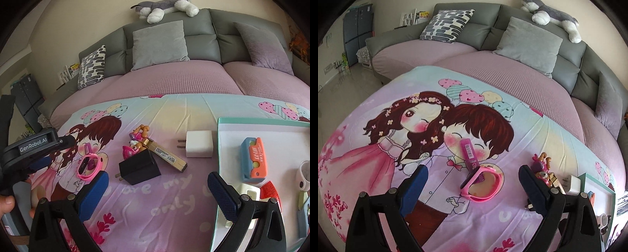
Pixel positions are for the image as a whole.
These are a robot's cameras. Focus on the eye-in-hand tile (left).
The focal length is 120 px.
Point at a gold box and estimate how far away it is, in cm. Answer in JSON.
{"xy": [166, 157], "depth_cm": 17.3}
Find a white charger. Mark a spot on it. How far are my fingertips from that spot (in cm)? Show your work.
Where the fingertips would meet: pixel (158, 169), depth ≈ 12.9 cm
White charger: pixel (197, 146), depth ≈ 16.9 cm
Ahead = object depth − fingertip depth = 16.9 − 12.9 = 4.0 cm
Right of the fingertips ≈ 5.9 cm
Down from the fingertips ≈ -2.3 cm
Distance = √(ahead² + right² + down²) = √(4.0² + 5.9² + (-2.3)²) = 7.5 cm
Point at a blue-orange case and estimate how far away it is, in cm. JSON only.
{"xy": [253, 162], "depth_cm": 11.8}
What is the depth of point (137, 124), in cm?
27.4
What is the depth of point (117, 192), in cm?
17.1
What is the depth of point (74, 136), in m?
0.315
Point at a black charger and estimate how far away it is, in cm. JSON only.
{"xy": [139, 168], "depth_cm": 15.2}
